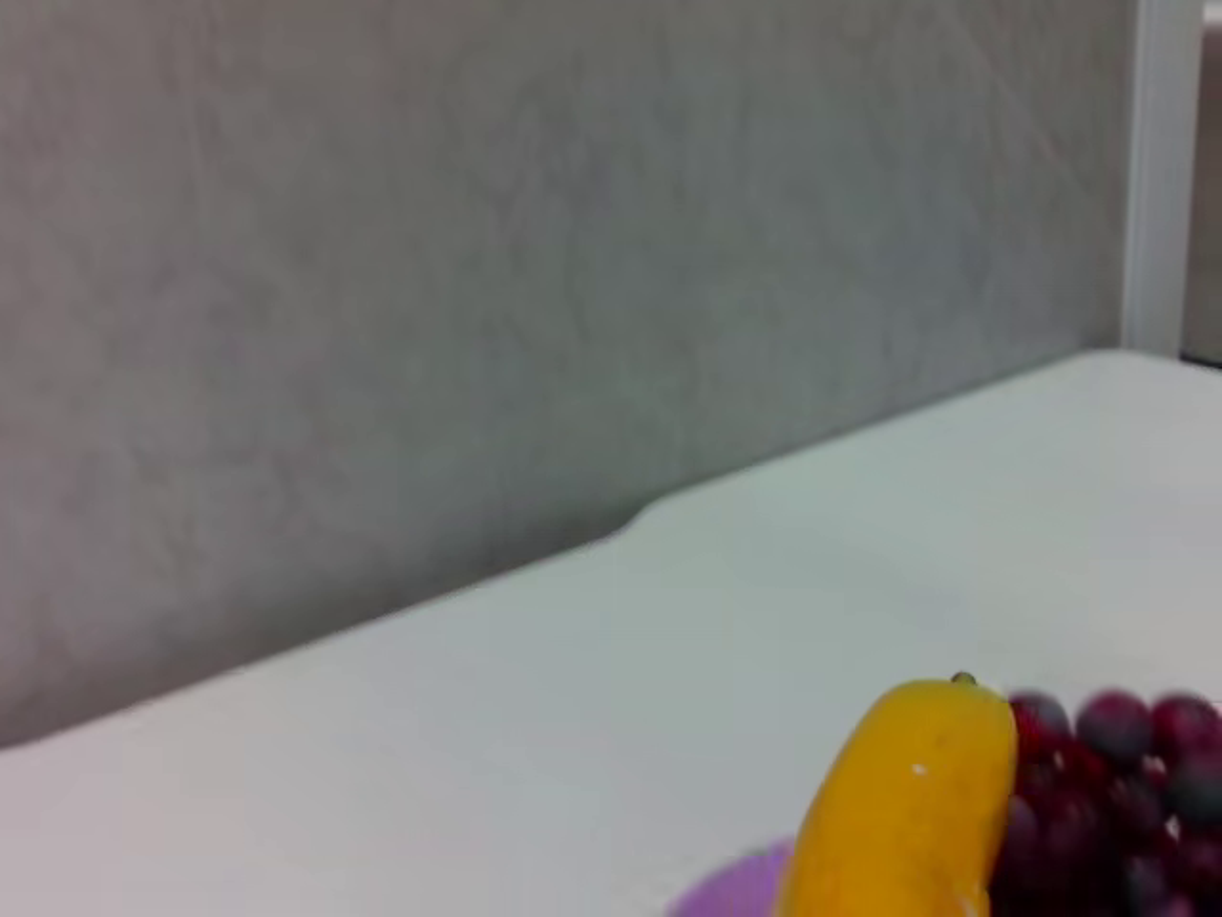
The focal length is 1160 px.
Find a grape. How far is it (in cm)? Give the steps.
Location: (1114, 725)
Edges: (1099, 753), (1136, 698)
Size in pixels = sqrt((1136 - 1099)**2 + (753 - 698)**2) = 66 px
Real size ~ 1.5 cm
Depth = focal length * real size / size in pixels = 1160 * 1.5 / 66 = 26.4 cm
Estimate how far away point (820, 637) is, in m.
0.528
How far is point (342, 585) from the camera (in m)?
0.605
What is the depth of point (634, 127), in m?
0.613
